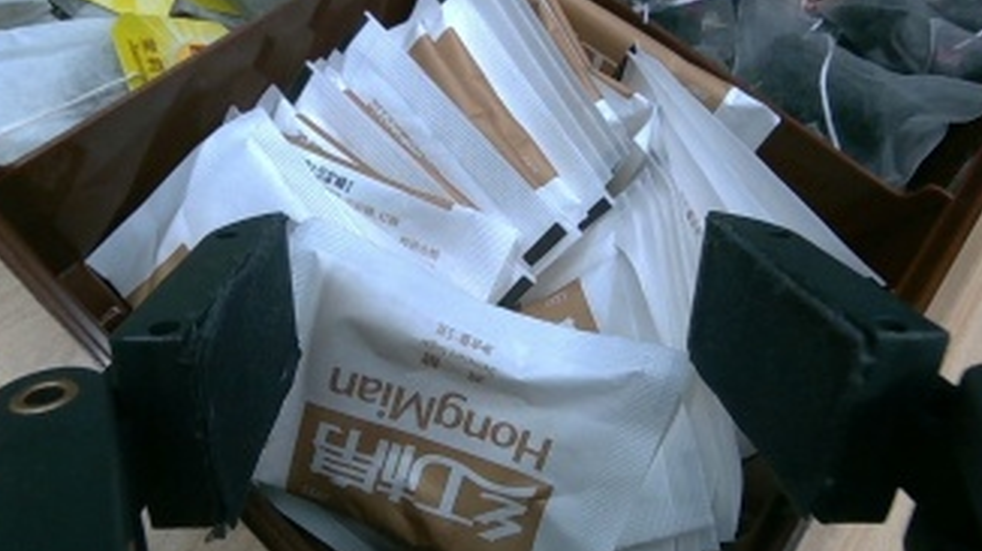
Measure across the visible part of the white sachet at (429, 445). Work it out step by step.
Physical size ≈ 4.1 cm
Edge pixels: (393, 531), (490, 307)
Size in the image = √((490 - 393)² + (531 - 307)²) = 244 px
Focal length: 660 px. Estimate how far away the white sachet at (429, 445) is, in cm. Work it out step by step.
Depth = focal length · physical size / size in the image = 660 · 4.1 / 244 = 11.1 cm
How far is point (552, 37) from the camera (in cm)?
13.7
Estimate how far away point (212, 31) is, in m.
0.153
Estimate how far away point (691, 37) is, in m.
0.146
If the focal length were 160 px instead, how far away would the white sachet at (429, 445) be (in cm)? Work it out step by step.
Depth = focal length · physical size / size in the image = 160 · 4.1 / 244 = 2.7 cm
